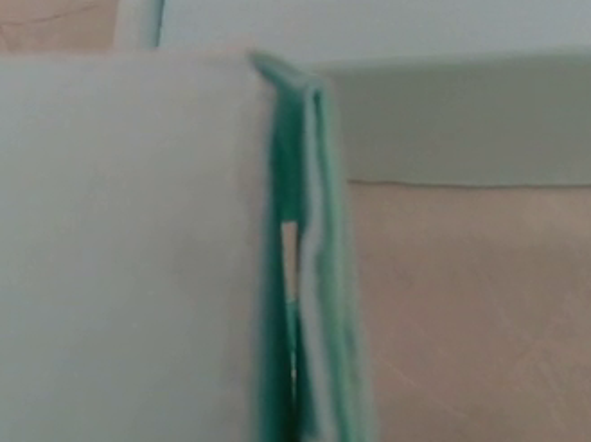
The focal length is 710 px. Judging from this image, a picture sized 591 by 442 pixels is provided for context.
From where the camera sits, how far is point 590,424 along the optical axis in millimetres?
118

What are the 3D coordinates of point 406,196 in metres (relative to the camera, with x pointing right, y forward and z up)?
(0.021, 0.138, 0.004)

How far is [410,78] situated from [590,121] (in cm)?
3.1

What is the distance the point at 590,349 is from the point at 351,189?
2.06 inches

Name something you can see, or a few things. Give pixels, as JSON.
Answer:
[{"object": "doubled-over wall", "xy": [311, 385]}]

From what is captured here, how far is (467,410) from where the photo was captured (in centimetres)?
12.2

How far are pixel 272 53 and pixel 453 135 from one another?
34mm

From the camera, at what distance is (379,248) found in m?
0.135

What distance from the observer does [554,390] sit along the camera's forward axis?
12.1cm

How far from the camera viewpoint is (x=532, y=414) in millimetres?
120

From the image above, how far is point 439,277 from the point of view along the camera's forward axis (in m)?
0.131

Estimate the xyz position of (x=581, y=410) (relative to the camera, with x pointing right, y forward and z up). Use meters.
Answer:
(0.049, 0.119, -0.032)

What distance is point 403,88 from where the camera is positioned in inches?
4.24

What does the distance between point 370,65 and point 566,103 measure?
3.0 cm

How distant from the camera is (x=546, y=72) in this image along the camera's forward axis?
102 mm
